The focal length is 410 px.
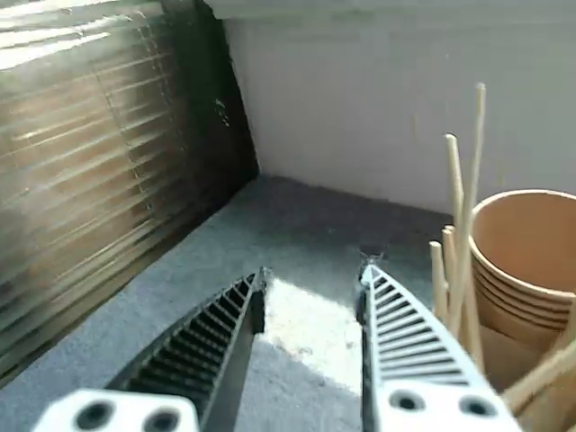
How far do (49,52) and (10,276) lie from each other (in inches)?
9.24

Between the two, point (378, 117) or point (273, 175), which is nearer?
point (378, 117)

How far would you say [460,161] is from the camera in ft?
1.555

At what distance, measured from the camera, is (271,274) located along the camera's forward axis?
478 mm

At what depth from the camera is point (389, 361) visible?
0.089 m

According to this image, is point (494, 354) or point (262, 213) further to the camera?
point (262, 213)

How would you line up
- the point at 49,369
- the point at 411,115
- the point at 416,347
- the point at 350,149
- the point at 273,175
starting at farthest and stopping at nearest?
the point at 273,175 > the point at 350,149 > the point at 411,115 > the point at 49,369 > the point at 416,347

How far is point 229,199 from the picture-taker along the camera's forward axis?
0.637 metres

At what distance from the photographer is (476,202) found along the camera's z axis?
490 mm

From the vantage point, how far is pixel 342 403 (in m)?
0.336

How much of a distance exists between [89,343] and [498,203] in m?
0.414

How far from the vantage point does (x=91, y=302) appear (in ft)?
1.608

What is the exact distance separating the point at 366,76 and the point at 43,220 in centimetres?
39.8

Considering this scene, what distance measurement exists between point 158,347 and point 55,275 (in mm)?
439

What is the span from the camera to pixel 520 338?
199mm

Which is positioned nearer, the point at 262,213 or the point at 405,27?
the point at 405,27

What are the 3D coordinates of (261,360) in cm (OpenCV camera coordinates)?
(-2.5, 13.6, 38.3)

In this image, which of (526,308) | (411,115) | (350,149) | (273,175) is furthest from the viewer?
(273,175)

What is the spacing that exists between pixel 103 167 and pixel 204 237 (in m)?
0.156

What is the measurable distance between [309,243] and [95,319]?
0.263 metres

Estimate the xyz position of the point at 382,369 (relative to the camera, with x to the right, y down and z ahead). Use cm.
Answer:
(2.0, 3.3, 8.7)

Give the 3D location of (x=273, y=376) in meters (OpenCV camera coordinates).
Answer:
(-0.013, 0.145, 0.367)

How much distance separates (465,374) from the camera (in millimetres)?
83
